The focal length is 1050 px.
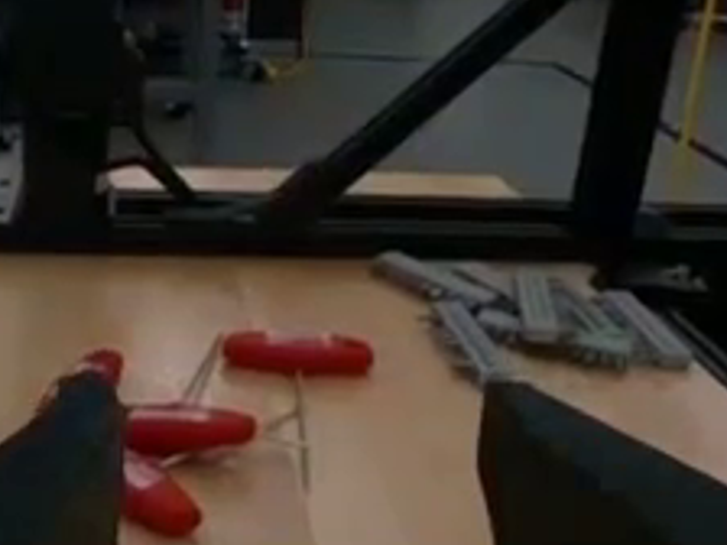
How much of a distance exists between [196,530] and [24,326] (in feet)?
0.64

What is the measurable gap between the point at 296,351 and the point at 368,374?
4.0 centimetres

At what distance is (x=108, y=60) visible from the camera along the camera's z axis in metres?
0.61

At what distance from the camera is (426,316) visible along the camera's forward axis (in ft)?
2.05

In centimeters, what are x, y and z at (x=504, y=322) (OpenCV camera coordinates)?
(7.6, 2.8, 60.3)

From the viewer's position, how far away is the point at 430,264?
673 millimetres

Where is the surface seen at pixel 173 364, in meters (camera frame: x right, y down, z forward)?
(-0.099, 0.048, 0.538)

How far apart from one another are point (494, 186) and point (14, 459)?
0.76 meters

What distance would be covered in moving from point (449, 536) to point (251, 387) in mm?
137

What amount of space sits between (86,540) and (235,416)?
1.262 feet

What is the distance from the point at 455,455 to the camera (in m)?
0.49

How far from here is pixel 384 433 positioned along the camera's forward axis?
0.50 meters

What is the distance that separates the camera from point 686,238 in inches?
29.21

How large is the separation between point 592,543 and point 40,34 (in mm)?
568

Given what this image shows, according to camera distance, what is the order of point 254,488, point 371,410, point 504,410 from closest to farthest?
point 504,410
point 254,488
point 371,410

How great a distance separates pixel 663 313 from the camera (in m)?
0.66

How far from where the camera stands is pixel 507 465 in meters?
0.11

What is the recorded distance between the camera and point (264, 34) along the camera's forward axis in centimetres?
404.7

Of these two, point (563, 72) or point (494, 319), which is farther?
point (563, 72)

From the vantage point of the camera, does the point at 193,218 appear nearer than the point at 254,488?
No

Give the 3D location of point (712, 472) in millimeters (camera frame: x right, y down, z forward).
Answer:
(157, 91, 505)

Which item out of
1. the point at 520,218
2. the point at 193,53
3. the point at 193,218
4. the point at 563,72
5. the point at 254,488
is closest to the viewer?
the point at 254,488

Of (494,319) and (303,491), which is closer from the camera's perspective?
(303,491)
